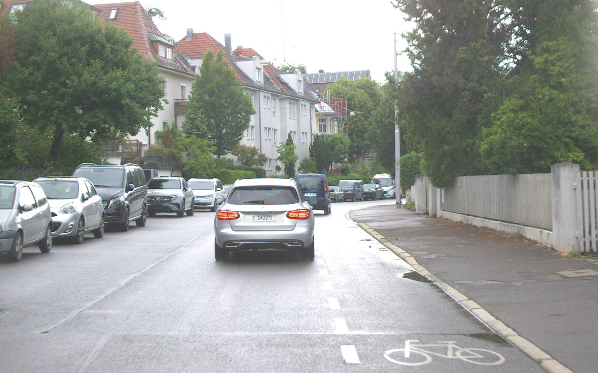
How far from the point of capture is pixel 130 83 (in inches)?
1694

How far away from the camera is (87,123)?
42.9 metres

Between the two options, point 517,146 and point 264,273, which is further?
point 517,146

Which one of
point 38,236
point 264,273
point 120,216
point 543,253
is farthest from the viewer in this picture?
point 120,216

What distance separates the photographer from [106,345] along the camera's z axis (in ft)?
31.5

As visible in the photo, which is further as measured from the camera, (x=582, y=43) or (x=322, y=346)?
(x=582, y=43)

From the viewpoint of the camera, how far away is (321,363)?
8.84 metres

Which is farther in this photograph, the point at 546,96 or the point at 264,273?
the point at 546,96

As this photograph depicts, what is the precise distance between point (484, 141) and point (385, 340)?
15.9 meters

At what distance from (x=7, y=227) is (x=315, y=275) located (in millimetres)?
5607

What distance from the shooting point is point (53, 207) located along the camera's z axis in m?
21.1

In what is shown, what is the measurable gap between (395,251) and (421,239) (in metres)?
2.56

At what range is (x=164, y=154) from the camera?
69995mm

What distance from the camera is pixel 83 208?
79.1ft

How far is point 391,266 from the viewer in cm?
1821

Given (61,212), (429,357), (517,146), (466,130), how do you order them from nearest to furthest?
(429,357) < (517,146) < (61,212) < (466,130)

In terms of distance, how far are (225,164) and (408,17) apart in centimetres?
5404

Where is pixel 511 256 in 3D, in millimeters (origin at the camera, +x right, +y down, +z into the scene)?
(3661, 1260, 18207)

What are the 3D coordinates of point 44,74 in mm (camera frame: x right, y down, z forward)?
(-10106, -4313, 42744)

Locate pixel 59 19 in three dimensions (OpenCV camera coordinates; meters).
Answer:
(-9.79, -6.70, 44.08)

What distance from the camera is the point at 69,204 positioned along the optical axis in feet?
79.5

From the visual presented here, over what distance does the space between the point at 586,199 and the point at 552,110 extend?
3355mm

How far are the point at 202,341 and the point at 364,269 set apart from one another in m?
7.82
